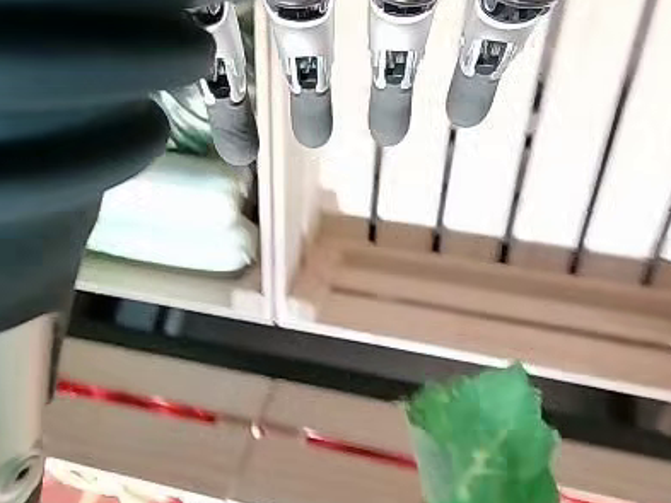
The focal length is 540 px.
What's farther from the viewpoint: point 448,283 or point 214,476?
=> point 448,283
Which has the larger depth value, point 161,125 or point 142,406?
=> point 142,406
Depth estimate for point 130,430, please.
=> around 50.3cm
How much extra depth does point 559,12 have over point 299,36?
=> around 33.6cm
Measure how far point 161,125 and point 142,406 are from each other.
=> around 51.4cm
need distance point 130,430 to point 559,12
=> around 53.9cm
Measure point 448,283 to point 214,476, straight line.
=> around 31.0cm
